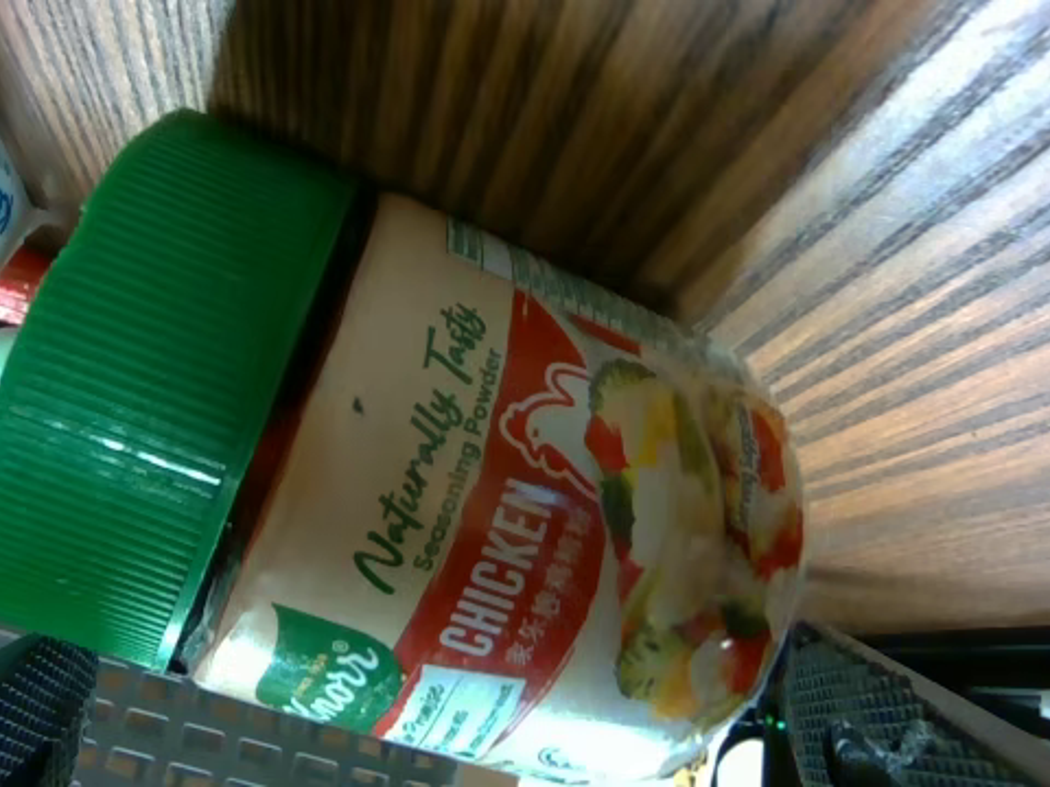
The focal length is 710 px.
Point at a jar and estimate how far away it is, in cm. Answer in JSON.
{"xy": [386, 484], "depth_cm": 7.2}
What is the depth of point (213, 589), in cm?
7.2
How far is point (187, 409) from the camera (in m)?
0.068
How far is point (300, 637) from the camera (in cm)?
7.2
